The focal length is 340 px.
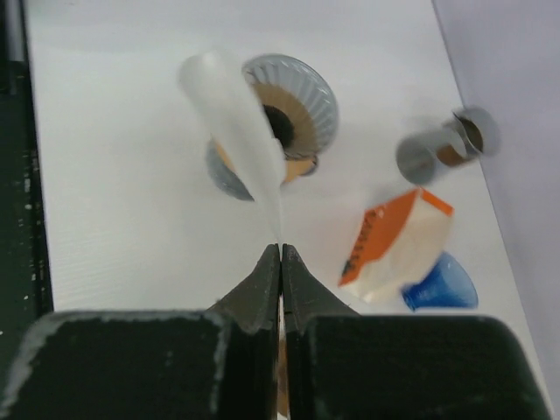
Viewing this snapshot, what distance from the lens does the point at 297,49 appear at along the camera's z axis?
545 millimetres

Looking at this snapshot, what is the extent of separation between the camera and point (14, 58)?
1.295 feet

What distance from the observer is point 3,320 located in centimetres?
34.0

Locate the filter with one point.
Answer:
[235,122]

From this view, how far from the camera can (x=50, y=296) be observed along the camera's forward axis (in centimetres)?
36.1

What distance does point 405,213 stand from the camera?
41.0cm

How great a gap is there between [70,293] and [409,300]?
1.442 feet

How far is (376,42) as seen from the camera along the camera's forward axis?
24.12 inches

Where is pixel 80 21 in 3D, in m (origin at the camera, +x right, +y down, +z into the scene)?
(-0.261, -0.244, 0.433)

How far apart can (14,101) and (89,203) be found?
0.14 meters

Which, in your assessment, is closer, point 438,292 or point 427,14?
point 438,292

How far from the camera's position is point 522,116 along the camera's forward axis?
1.888 ft

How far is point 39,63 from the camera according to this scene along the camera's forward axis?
0.41m

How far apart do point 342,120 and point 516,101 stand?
1.023 feet

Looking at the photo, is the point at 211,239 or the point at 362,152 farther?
the point at 362,152

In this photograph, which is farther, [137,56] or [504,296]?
[504,296]

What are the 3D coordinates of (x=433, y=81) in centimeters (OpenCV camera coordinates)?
(28.4, -24.8, 64.5)

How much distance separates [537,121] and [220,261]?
553 millimetres
